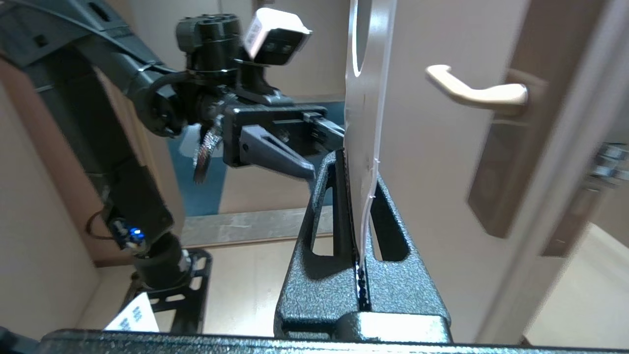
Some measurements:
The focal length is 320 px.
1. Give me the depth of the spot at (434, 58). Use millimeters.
505 mm
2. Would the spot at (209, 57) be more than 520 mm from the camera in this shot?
No
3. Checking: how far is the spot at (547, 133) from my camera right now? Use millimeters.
272 mm
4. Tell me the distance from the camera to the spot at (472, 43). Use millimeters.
394 mm
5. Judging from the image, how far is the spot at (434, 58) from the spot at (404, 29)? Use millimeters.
166 mm
